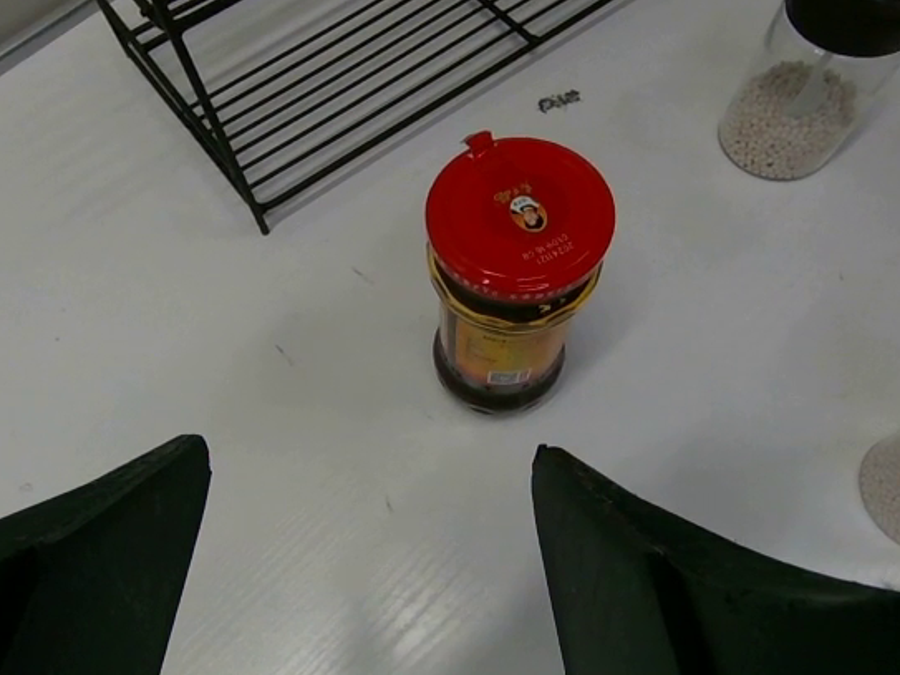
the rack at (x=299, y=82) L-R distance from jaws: Left by 2.4 inches.
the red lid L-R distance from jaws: Right by 1.9 inches.
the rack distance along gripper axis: 13.9 inches.
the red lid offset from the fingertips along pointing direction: 4.2 inches.
